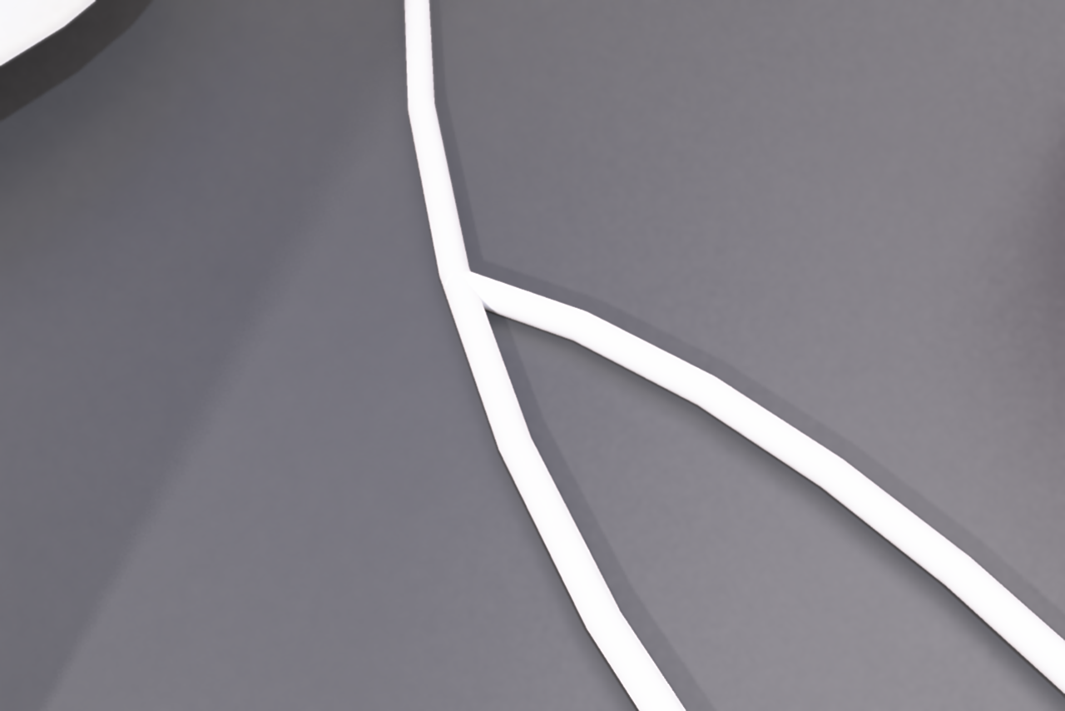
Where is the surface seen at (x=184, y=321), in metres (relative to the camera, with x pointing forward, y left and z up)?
(0.305, 0.060, 0.006)

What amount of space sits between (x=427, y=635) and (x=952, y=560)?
75 millimetres

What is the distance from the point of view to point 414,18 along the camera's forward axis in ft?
1.202

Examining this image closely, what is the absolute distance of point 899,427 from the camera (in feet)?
0.915

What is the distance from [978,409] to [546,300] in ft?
0.237

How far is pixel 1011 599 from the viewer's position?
24.6 cm

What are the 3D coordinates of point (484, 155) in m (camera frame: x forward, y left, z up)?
(0.338, 0.009, 0.038)

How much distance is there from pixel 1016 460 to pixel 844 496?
3.0 cm

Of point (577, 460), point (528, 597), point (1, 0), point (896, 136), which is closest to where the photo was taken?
point (528, 597)

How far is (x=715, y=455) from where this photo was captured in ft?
0.906

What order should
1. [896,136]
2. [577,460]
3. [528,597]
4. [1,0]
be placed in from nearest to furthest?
[528,597]
[577,460]
[896,136]
[1,0]

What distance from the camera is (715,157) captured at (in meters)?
0.335

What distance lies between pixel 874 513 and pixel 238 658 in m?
0.094

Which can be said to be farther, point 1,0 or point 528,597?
point 1,0

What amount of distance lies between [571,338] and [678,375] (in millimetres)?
22

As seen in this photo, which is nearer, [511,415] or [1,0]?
[511,415]

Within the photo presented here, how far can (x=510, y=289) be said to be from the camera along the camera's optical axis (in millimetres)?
300

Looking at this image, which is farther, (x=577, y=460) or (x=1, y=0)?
(x=1, y=0)

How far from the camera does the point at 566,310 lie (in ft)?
0.968

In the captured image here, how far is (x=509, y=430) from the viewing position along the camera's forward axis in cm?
27.5

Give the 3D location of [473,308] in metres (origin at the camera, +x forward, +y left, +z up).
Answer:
(0.297, 0.010, 0.008)

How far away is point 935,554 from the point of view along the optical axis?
25.3 cm

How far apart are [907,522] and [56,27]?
0.608 feet
